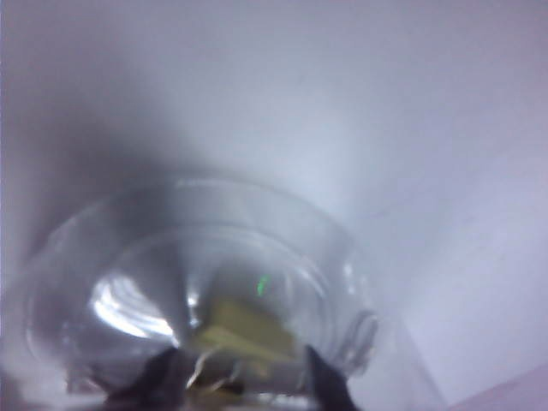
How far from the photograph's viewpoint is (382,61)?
0.081m

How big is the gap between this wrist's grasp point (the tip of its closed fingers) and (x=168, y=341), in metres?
0.021

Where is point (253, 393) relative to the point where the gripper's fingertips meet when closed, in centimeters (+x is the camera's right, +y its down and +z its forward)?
(0.2, 1.3, 1.1)

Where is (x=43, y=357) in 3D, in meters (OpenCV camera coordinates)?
(-0.062, 0.039, 0.101)

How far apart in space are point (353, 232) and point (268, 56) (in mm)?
47

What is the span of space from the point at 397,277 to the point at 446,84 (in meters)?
0.051

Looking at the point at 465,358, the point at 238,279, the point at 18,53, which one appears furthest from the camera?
the point at 465,358

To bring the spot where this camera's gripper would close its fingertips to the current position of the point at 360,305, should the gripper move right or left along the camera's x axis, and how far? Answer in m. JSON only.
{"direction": "right", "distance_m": 0.031}

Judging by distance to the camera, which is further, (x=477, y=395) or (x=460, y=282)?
(x=477, y=395)

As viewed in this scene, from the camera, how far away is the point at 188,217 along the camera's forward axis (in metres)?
0.088

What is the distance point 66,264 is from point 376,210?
0.074m

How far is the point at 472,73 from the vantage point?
0.084 m

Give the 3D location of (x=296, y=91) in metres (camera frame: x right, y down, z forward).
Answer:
(0.003, -0.024, 0.081)

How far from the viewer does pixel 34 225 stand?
86 millimetres

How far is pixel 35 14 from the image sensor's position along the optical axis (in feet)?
0.231

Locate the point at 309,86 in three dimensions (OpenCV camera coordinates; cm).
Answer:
(0.6, -2.5, 8.1)

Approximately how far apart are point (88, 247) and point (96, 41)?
0.044 metres

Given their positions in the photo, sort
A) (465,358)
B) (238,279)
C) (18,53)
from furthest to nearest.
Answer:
(465,358), (238,279), (18,53)

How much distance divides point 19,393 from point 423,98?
130 millimetres

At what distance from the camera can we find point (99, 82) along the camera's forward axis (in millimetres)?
77

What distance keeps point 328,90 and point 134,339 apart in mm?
78

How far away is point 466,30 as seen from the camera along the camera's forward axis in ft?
0.261

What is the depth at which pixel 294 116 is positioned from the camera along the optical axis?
8.4 centimetres

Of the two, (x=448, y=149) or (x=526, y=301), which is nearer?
(x=448, y=149)

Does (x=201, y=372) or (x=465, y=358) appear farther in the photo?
(x=465, y=358)

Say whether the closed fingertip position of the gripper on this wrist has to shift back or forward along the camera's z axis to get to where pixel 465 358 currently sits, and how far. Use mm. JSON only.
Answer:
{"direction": "forward", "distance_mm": 29}

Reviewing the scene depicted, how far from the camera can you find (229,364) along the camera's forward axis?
0.100 metres
